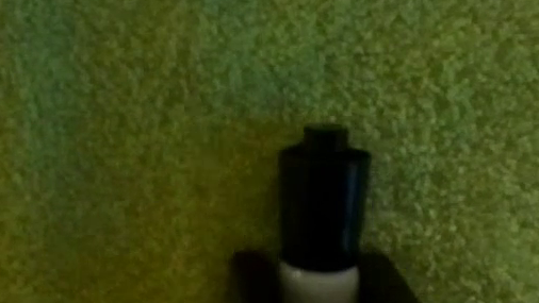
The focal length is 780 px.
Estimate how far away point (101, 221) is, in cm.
16.7
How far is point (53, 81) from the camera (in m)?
0.16
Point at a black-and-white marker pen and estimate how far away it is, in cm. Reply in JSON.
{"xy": [325, 167], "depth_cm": 15.0}
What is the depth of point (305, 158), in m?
0.15
